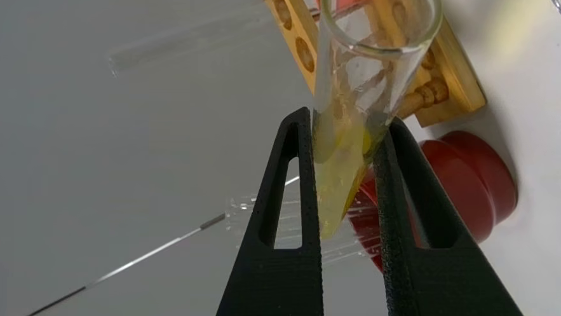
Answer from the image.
The depth of pixel (51, 63) is 16.3 inches.
The depth of pixel (438, 170) is 9.9 inches.
The depth of pixel (4, 302) is 15.7 inches.
The depth of pixel (175, 307) is 16.7 inches.
The depth of pixel (153, 227) is 16.7 inches.
The depth of pixel (180, 131) is 17.0 inches.
